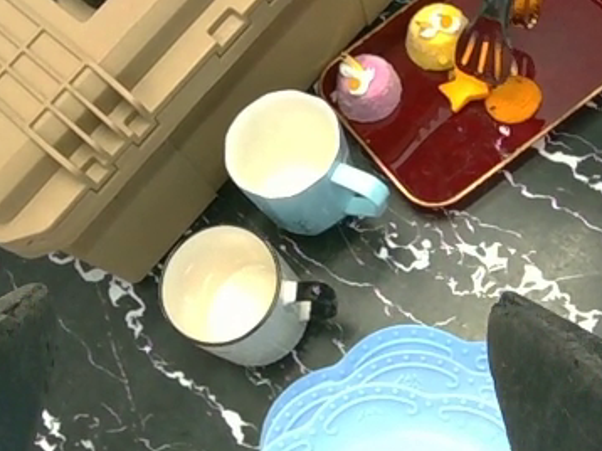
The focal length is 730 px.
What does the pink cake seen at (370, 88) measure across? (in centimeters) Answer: 5 cm
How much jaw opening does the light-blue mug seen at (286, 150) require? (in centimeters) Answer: 7 cm
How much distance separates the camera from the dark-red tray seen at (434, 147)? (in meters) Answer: 0.59 m
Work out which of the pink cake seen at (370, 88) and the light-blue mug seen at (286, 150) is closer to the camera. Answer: The light-blue mug
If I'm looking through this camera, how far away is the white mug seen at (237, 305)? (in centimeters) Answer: 49 cm
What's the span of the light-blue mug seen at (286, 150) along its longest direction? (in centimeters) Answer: 11 cm
